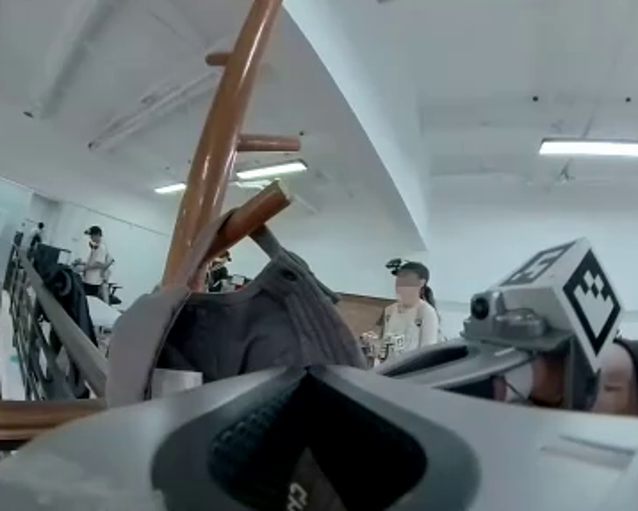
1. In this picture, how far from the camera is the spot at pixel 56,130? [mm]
Approximately 2409 millimeters.
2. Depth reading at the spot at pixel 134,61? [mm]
Approximately 1794 millimeters.
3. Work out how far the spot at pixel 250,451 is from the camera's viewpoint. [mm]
Approximately 73 millimeters.
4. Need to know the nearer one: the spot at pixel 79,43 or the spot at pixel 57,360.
The spot at pixel 57,360.
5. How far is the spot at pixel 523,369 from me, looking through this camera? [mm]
Approximately 157 millimeters.
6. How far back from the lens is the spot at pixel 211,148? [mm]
Approximately 197 millimeters.
